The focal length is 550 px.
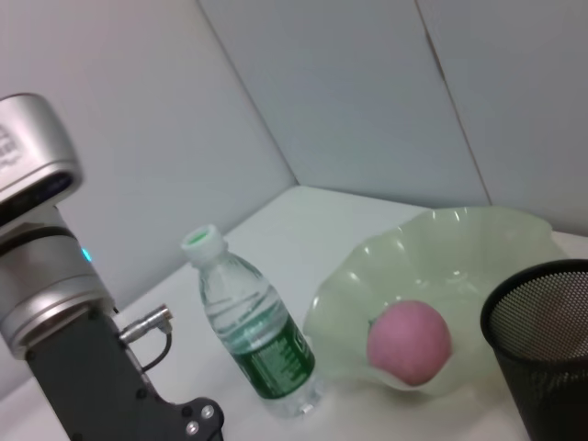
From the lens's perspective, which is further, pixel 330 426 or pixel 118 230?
pixel 118 230

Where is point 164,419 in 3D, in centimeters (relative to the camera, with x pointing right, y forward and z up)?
(-7.5, 31.2, -11.0)

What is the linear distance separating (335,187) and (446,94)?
32.0 centimetres

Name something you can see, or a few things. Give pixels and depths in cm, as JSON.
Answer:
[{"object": "plate", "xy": [460, 276], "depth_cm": 51.7}, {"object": "bottle", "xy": [255, 337], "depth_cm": 43.9}, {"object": "peach", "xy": [410, 341], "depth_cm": 41.4}]

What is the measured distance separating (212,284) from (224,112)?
49.9 cm

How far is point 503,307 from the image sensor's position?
0.337 meters

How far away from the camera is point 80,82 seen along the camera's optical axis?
780mm

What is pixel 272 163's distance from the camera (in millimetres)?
932

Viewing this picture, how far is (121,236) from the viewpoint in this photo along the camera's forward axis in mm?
852

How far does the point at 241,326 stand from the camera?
0.436 metres

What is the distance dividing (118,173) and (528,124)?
0.578 m

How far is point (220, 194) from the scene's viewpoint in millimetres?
906

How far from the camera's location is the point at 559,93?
0.450 metres

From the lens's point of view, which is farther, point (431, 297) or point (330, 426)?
point (431, 297)

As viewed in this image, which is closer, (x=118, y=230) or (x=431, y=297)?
(x=431, y=297)

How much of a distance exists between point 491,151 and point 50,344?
424mm

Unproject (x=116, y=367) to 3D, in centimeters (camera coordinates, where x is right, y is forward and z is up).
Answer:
(-10.6, 32.4, -8.5)

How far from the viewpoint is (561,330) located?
0.353 metres
